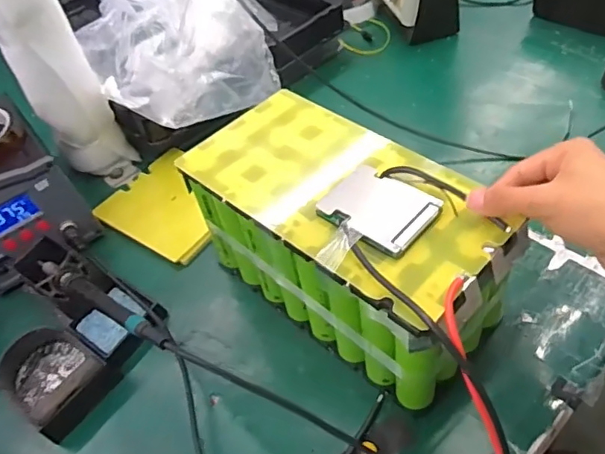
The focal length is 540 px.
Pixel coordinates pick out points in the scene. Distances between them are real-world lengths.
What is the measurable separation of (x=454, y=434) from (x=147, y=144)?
48.3 centimetres

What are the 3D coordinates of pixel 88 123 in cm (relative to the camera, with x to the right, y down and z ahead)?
(-24.0, -11.7, 64.7)

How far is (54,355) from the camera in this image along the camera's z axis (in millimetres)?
545

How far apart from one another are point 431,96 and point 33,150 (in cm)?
49.0

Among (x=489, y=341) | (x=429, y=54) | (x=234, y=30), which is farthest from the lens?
(x=429, y=54)

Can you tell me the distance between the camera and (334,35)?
31.19 inches

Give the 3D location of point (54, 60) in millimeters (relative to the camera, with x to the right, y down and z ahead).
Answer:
(-253, -172, 594)

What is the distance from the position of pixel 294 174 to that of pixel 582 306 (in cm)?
29.7

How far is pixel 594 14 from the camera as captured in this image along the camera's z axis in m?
0.76

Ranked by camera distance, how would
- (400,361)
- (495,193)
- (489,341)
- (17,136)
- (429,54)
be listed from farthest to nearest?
(429,54) → (17,136) → (489,341) → (400,361) → (495,193)

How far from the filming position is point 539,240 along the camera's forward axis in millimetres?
547

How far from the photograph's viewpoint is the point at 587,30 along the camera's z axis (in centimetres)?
78.3

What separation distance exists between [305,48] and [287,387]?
484 millimetres

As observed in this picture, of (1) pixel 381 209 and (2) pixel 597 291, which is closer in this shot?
(1) pixel 381 209

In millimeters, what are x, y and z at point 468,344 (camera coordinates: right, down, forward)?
(143, 101, 448)

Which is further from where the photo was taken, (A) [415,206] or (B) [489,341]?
(B) [489,341]

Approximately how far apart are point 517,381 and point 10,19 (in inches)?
22.72

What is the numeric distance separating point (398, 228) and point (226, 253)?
0.721 ft

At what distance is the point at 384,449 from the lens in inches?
16.86

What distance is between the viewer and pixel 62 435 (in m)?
0.50

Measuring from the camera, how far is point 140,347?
0.53 metres

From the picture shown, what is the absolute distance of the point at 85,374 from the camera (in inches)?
19.40

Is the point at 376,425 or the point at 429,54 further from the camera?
the point at 429,54
